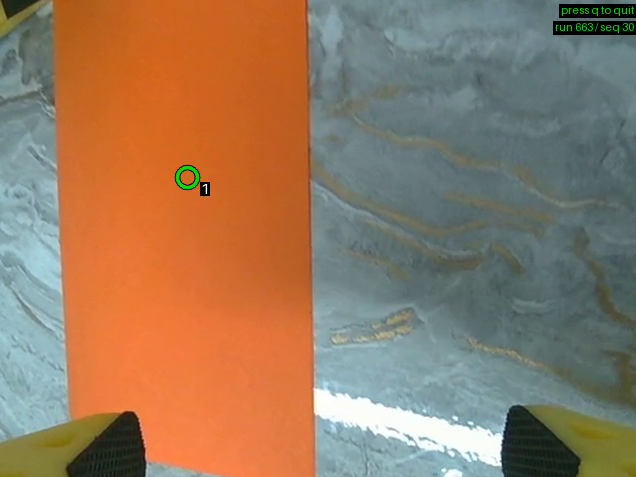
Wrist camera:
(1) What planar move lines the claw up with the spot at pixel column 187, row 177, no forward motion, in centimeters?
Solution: left: 3.8 / up: 2.1
